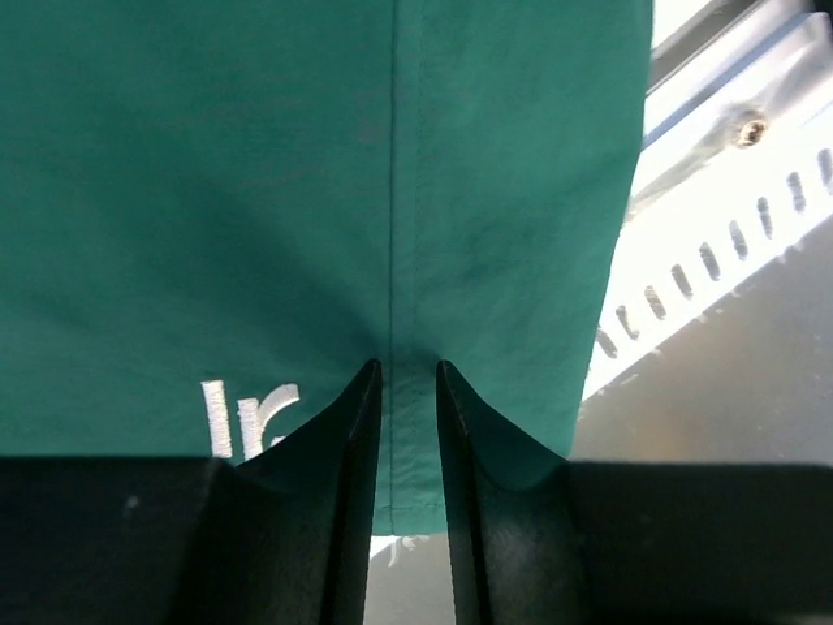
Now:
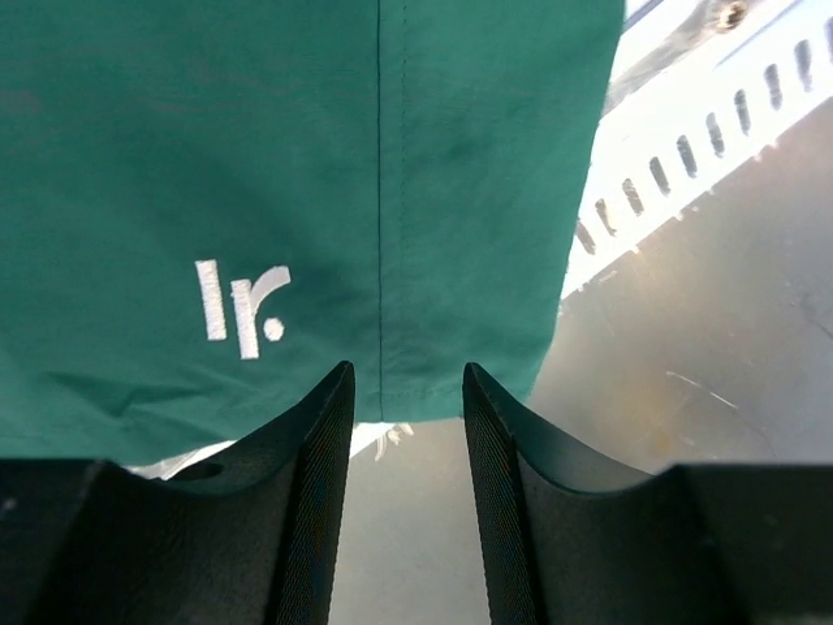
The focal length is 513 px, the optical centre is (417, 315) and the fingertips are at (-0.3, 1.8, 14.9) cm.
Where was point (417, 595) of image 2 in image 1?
out of view
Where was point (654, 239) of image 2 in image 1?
[676, 341]
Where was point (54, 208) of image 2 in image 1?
[58, 337]
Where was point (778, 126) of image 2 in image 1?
[802, 229]
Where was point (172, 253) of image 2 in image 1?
[178, 374]
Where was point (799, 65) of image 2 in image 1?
[822, 172]
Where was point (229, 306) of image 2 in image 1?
[236, 425]
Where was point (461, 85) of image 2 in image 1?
[476, 210]
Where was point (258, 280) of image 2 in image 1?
[266, 398]
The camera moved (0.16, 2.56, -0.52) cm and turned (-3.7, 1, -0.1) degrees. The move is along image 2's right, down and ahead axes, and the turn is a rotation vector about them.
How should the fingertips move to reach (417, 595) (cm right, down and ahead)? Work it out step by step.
In image 1: out of view, so can't triangulate
Depth by eye ≈ 26.9 cm
Right of the camera ≈ 0.0 cm
Down from the camera ≈ 14.9 cm
Offset = (right, down, depth) − fingertips = (0.0, 14.9, 26.9) − (-0.3, 1.8, 14.9) = (0.3, 13.1, 12.0) cm
Between the fingers? no
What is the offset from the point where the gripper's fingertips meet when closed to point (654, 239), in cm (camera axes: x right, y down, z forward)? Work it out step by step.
In image 1: (676, 341)
Lens distortion: small
With the camera's turn undone = (676, 341) rotated by (3.7, -1, 0.1) degrees = (665, 308)
Disparity in y = 308 − 239 = 69 px
Pixels from centre = 308 − 315 = -7 px
Depth = (focal length × move down − pixels from centre × move ahead) ÷ disparity = (513 × 2.56 − (-7) × (-0.52)) ÷ 69 = (1313.28 − 3.64) ÷ 69 = 1309.64 ÷ 69 = 19.0 cm
Right of the camera = (x − centre x) × depth ÷ focal length = (654 − 417) × 19.0 ÷ 513 = 8.8 cm
Down from the camera = (y − centre y) × depth ÷ focal length = (239 − 315) × 19.0 ÷ 513 = -2.8 cm
Offset = (right, down, depth) − fingertips = (8.8, -2.8, 19.0) − (-0.3, 1.8, 14.9) = (9.1, -4.6, 4.1) cm
Between the fingers? no
